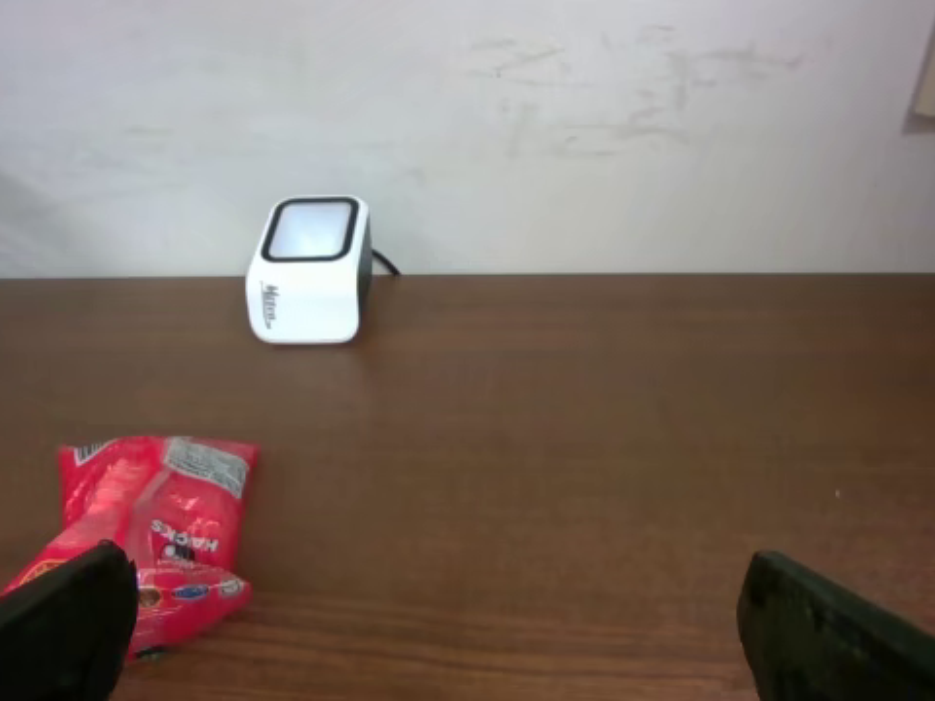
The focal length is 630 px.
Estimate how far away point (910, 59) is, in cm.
50.5
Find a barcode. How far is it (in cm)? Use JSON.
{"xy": [203, 464], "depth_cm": 33.4}
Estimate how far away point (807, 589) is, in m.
0.079
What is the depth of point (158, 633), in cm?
26.6
